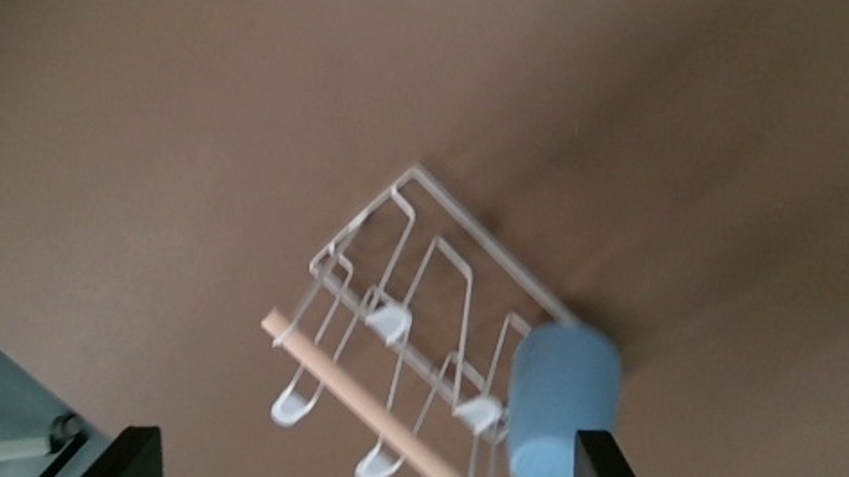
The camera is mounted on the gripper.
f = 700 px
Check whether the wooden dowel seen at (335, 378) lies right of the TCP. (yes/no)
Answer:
no
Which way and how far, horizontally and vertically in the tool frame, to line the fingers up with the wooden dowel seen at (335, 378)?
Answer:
0.038 m to the left, then 0.078 m down
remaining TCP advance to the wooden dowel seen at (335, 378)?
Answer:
0.242 m
